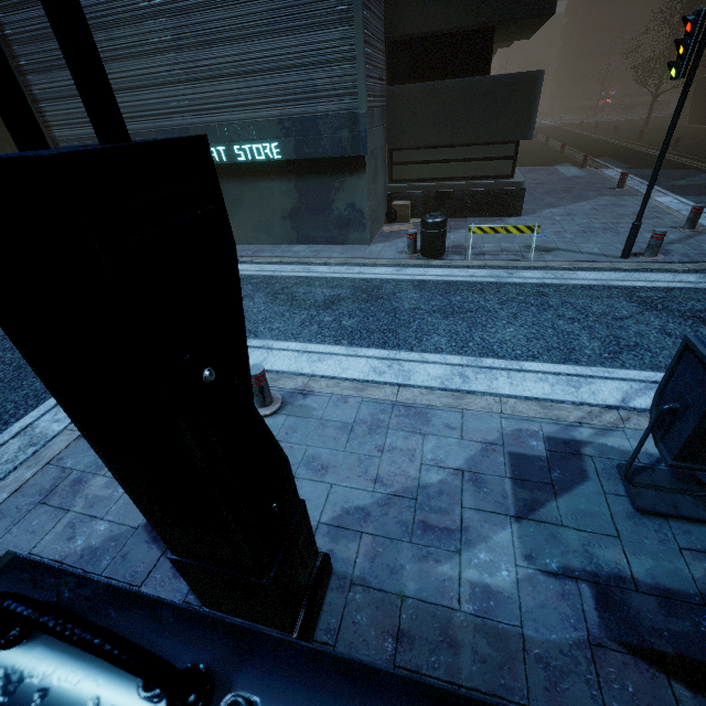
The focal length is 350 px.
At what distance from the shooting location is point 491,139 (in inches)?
386

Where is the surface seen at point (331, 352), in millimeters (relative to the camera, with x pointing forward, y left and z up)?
(5496, 335, 9)

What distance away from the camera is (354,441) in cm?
398

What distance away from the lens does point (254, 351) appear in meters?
5.70

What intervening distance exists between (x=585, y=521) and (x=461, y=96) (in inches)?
414

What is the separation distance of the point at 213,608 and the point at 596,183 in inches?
680

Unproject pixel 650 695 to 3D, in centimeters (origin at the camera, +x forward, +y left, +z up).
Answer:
(215, -181, -208)

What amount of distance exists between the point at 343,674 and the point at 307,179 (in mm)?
9859

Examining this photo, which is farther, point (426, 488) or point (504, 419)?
point (504, 419)

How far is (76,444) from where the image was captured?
14.1ft

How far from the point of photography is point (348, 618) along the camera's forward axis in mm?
2596

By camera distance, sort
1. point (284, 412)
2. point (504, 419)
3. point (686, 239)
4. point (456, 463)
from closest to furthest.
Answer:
point (456, 463)
point (504, 419)
point (284, 412)
point (686, 239)

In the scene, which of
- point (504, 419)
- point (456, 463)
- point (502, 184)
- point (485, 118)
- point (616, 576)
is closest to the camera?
point (616, 576)

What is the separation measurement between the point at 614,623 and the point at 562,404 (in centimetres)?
224

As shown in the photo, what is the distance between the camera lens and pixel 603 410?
4035 millimetres

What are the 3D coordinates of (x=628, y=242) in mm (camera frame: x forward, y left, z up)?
(7281, -5677, 2287)

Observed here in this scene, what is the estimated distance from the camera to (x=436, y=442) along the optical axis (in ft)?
12.7

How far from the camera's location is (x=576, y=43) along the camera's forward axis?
52625mm

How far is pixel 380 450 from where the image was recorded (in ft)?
12.6

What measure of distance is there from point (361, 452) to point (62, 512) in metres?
3.05

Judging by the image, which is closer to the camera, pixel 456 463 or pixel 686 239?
pixel 456 463

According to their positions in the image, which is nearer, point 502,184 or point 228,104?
point 228,104

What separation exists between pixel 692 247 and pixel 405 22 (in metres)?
8.63
